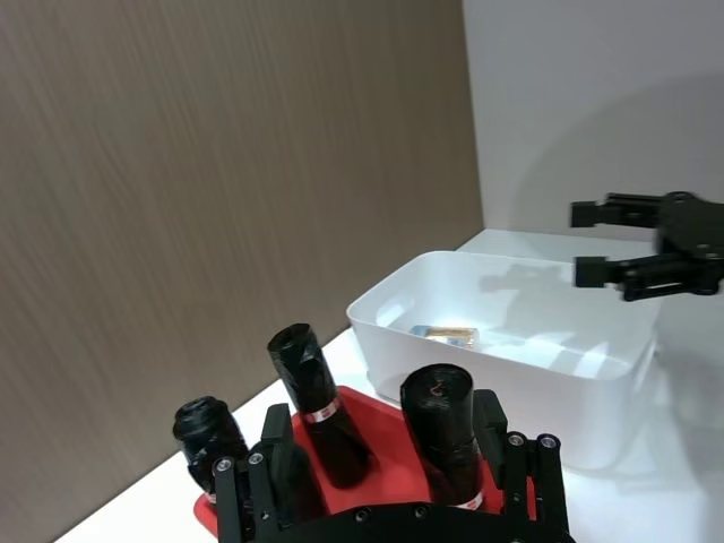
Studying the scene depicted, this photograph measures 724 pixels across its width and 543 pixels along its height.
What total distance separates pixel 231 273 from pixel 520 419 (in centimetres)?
36.3

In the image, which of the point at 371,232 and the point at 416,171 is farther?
the point at 416,171

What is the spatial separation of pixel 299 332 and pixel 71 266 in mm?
233

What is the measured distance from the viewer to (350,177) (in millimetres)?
671

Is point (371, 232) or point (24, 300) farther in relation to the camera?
point (371, 232)

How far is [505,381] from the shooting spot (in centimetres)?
39.5

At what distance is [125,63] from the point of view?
1.417ft

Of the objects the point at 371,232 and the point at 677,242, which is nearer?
the point at 677,242

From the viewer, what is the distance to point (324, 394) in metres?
0.390

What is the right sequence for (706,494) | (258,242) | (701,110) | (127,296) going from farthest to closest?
(701,110) → (258,242) → (127,296) → (706,494)

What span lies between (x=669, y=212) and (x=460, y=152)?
0.620 metres

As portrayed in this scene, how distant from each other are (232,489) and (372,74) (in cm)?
64.2

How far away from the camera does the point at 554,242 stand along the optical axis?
83.7 cm

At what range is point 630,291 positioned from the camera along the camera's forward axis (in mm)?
248

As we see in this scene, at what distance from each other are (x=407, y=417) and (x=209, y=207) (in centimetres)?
35.2

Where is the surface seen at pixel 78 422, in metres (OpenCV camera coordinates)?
(-0.287, 0.158, 0.444)

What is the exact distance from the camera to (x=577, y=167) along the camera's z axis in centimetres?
78.5

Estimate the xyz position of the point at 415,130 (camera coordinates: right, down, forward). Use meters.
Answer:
(0.089, -0.232, 0.766)

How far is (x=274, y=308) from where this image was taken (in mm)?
603

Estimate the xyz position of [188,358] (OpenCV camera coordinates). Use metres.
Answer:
(-0.206, 0.108, 0.522)

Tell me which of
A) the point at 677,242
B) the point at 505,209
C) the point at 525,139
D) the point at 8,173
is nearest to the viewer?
the point at 677,242

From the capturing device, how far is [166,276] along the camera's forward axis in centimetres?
49.1

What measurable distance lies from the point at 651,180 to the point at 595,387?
0.530m
